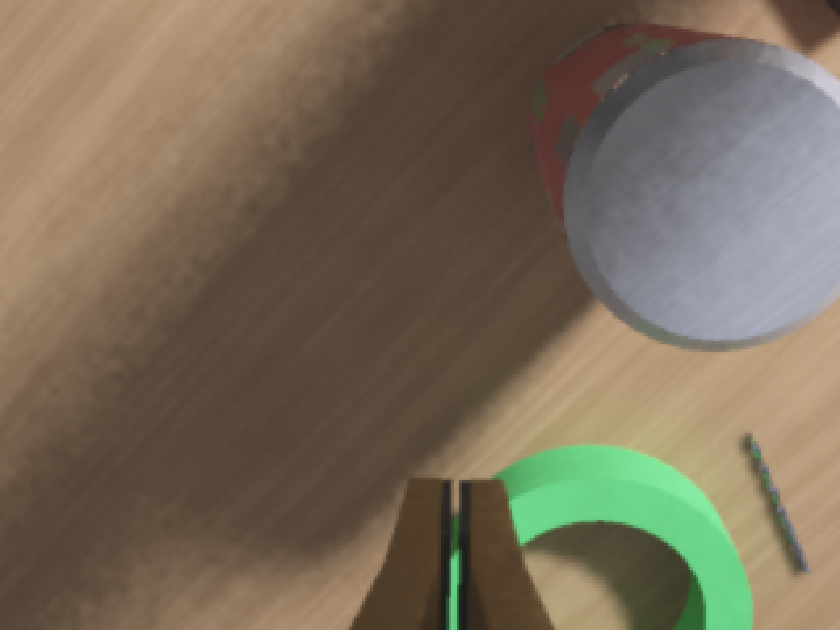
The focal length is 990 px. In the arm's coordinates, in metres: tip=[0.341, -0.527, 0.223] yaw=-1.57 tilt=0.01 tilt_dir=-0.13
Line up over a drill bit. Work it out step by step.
Drill bit: at (780, 510)
Where the gripper would land: (461, 245)
Error right in the picture ≈ 0.114 m
Error up in the picture ≈ -0.092 m
Picture right, in the arm's axes = (cos(yaw), sin(yaw)) = (cos(-1.57), sin(-1.57)) = (0.001, -1.000)
Picture up, in the arm's axes = (-sin(yaw), cos(yaw)) = (1.000, 0.001)
Move = error right × picture right + error up × picture up = 0.114 × (0.001, -1.000) + (-0.092) × (1.000, 0.001) = (-0.092, -0.114) m
New position = tip + move = (0.341, -0.527) + (-0.092, -0.114) = (0.249, -0.641) m
Distance to move = √((-0.092)² + (-0.114)²) = 0.146 m
Lined up already (within 0.02 m)? 0.146 ≥ 0.02, so no
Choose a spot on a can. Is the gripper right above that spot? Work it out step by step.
Can: at (707, 182)
Where the gripper would land: (461, 245)
Error right in the picture ≈ 0.049 m
Error up in the picture ≈ 0.045 m
Picture right, in the arm's axes = (cos(yaw), sin(yaw)) = (cos(-1.57), sin(-1.57)) = (0.001, -1.000)
Picture up, in the arm's axes = (-sin(yaw), cos(yaw)) = (1.000, 0.001)
Move = error right × picture right + error up × picture up = 0.049 × (0.001, -1.000) + 0.045 × (1.000, 0.001) = (0.045, -0.049) m
New position = tip + move = (0.341, -0.527) + (0.045, -0.049) = (0.386, -0.576) m
Distance to move = √(0.045² + (-0.049)²) = 0.067 m
Lined up (within 0.02 m)? 0.067 ≥ 0.02, so no
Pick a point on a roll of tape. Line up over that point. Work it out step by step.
Roll of tape: at (707, 618)
Where the gripper would land: (461, 245)
Error right in the picture ≈ 0.086 m
Error up in the picture ≈ -0.121 m
Picture right, in the arm's axes = (cos(yaw), sin(yaw)) = (cos(-1.57), sin(-1.57)) = (0.001, -1.000)
Picture up, in the arm's axes = (-sin(yaw), cos(yaw)) = (1.000, 0.001)
Move = error right × picture right + error up × picture up = 0.086 × (0.001, -1.000) + (-0.121) × (1.000, 0.001) = (-0.121, -0.086) m
New position = tip + move = (0.341, -0.527) + (-0.121, -0.086) = (0.220, -0.613) m
Distance to move = √((-0.121)² + (-0.086)²) = 0.148 m
Lined up already (within 0.02 m)? 0.148 ≥ 0.02, so no
